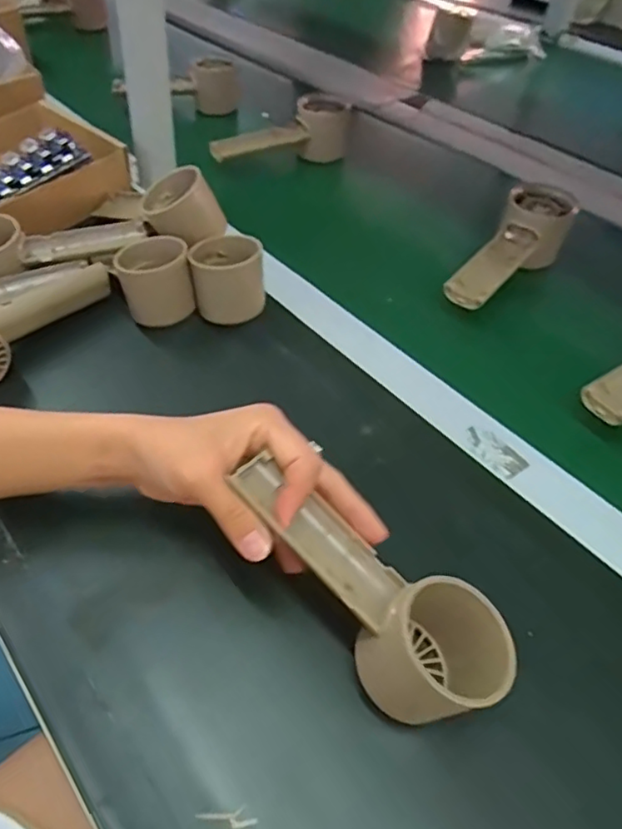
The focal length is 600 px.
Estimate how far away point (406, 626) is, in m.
0.28
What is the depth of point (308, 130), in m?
0.65
